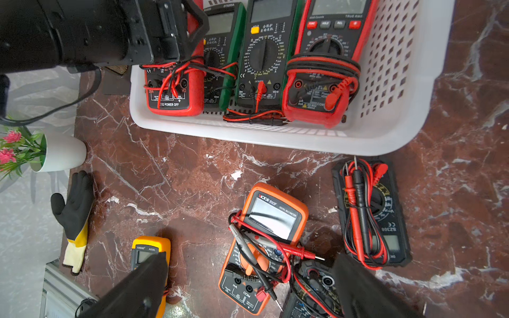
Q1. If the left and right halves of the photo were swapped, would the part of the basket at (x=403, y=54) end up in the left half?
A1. yes

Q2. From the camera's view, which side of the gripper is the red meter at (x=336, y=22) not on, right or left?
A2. left

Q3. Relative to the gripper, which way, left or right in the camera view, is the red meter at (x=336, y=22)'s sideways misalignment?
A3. right

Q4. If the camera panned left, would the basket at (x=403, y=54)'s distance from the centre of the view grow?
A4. yes

